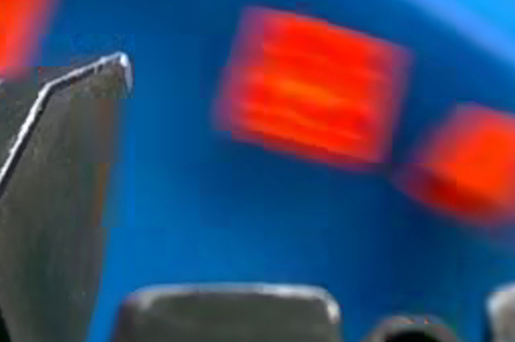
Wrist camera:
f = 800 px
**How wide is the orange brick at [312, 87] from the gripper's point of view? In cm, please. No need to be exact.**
4 cm.

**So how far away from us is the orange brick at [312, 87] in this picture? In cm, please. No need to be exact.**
20 cm.

